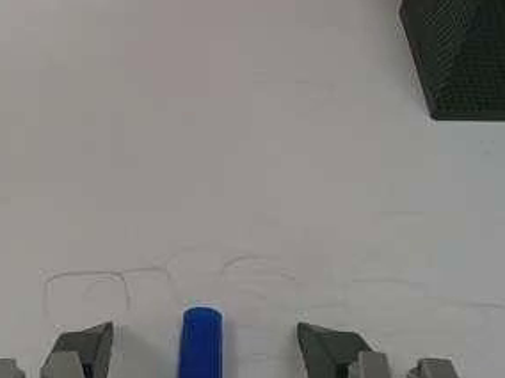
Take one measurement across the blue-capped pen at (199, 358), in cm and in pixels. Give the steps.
Actual size ~ 1.3 cm
Edges: (178, 358), (223, 358)
Apparent size = 223 - 178 = 45 px
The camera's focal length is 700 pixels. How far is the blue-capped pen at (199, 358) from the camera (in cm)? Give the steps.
Depth = focal length * actual size / apparent size = 700 * 1.3 / 45 = 20.2 cm
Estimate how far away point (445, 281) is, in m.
0.240
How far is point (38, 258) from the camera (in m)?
0.246
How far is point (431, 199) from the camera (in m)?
0.261
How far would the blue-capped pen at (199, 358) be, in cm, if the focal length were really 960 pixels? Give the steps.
Depth = focal length * actual size / apparent size = 960 * 1.3 / 45 = 27.7 cm
